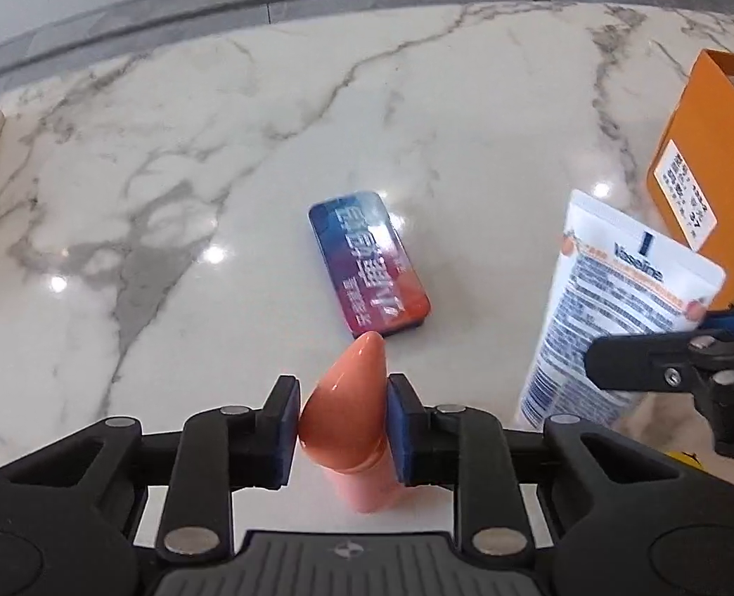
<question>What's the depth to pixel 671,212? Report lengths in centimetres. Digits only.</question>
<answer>30.5</answer>
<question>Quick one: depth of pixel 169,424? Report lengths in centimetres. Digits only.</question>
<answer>25.6</answer>
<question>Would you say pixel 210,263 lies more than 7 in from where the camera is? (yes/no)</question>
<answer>Yes.</answer>
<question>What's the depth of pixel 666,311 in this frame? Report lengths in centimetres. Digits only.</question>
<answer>14.5</answer>
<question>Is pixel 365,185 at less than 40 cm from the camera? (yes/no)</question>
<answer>Yes.</answer>
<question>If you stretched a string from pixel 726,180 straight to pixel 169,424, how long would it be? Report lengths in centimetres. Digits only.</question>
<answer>33.5</answer>
